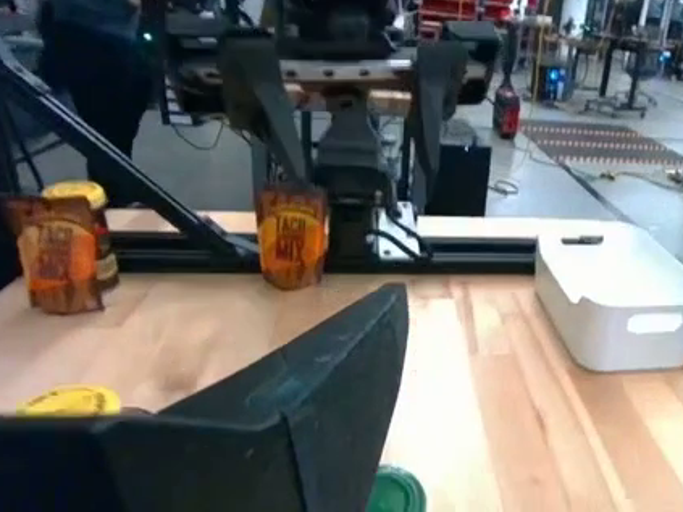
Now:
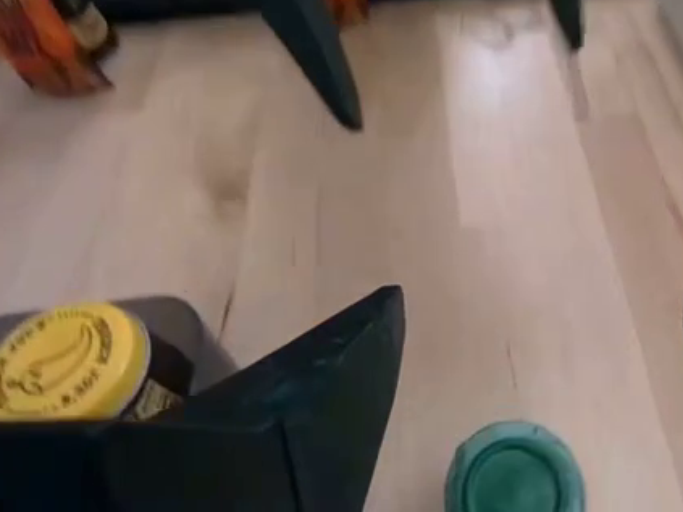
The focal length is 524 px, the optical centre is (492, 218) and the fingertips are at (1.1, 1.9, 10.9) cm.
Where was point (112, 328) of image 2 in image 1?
[106, 397]
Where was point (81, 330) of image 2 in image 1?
[84, 397]
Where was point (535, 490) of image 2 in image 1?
[392, 503]
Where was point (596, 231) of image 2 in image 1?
[475, 428]
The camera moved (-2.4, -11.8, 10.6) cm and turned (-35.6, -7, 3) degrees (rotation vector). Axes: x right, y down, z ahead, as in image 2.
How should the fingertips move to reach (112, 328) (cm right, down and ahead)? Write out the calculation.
Same point in image 1: (106, 397)
Lens distortion: small
Without the rotation = (106, 397) rotated by (35.6, 7, -3) degrees = (205, 76)
Shift in y = 76 − 328 = -252 px
Pixels from centre = 76 − 218 = -142 px
Depth = (focal length × move down − pixels from centre × move ahead) ÷ shift = (524 × (-11.8) − (-142) × 10.6) ÷ (-252) = (-6183.2 − (-1505.2)) ÷ (-252) = -4678 ÷ (-252) = 18.6 cm
Right of the camera ≈ -13.7 cm
Down from the camera ≈ 3.9 cm
From the fingertips = (right, down, depth) − fingertips = (-13.7, 3.9, 18.6) − (1.1, 1.9, 10.9) = (-14.8, 2.0, 7.7) cm
Between the fingers? no
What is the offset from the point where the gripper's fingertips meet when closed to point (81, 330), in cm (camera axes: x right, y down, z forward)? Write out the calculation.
Same point in image 1: (84, 397)
Lens distortion: small
Without the rotation = (84, 397) rotated by (35.6, 7, -3) degrees = (186, 77)
Shift in y = 77 − 330 = -253 px
Pixels from centre = 77 − 218 = -141 px
Depth = (focal length × move down − pixels from centre × move ahead) ÷ shift = (524 × (-11.8) − (-141) × 10.6) ÷ (-253) = (-6183.2 − (-1494.6)) ÷ (-253) = -4688.6 ÷ (-253) = 18.5 cm
Right of the camera ≈ -14.7 cm
Down from the camera ≈ 4.0 cm
From the fingertips = (right, down, depth) − fingertips = (-14.7, 4.0, 18.5) − (1.1, 1.9, 10.9) = (-15.8, 2.1, 7.6) cm
Between the fingers? no
